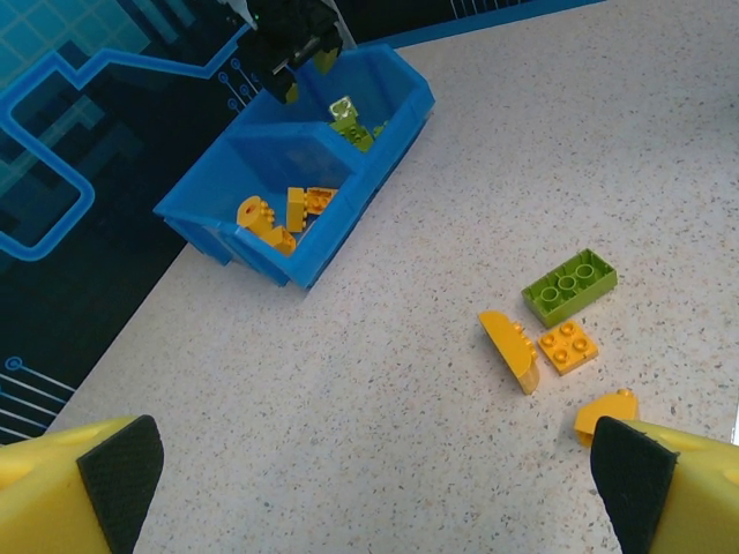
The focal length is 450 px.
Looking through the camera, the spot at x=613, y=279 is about 34 cm away.
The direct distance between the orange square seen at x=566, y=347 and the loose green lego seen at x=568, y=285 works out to 5 cm.
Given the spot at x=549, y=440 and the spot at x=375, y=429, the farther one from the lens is the spot at x=375, y=429.
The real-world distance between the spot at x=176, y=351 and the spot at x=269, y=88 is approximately 34 cm.
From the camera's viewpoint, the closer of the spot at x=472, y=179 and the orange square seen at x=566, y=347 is the orange square seen at x=566, y=347.
